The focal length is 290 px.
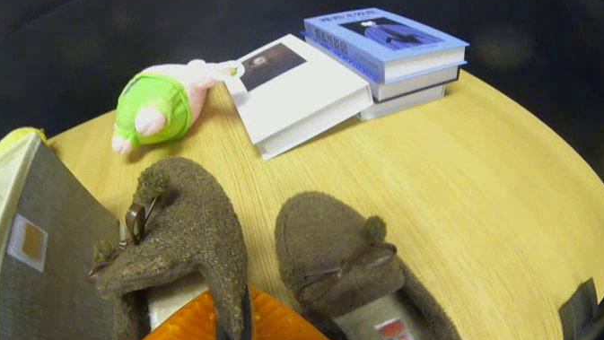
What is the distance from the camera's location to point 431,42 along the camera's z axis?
34.6cm

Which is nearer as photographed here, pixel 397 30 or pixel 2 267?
pixel 2 267

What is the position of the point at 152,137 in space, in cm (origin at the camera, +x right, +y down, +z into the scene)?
(-21.2, -5.4, 38.0)

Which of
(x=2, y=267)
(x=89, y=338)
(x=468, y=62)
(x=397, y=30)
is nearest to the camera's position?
(x=2, y=267)

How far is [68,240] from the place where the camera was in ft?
0.567

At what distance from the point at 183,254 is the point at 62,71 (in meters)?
0.710

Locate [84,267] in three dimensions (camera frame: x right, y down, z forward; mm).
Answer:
(-170, 95, 178)

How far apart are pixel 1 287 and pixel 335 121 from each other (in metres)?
0.372

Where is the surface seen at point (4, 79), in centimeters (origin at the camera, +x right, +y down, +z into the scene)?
(-73.7, -27.6, 42.0)

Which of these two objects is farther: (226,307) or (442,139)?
(442,139)

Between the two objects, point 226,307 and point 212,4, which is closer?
point 226,307

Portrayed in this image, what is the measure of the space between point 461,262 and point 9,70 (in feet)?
3.139

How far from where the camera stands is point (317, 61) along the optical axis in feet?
1.320

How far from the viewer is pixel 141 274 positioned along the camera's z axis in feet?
0.360

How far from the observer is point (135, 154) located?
416 millimetres

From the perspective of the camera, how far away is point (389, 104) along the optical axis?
1.249 ft

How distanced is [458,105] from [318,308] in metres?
0.390

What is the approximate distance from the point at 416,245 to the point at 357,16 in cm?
43.8

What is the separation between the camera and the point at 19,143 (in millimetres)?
170

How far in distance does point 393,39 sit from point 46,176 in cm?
44.5

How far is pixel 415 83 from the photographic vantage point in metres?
0.359

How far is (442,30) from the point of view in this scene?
762mm

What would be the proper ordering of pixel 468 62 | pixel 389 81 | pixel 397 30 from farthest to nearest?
pixel 468 62, pixel 397 30, pixel 389 81
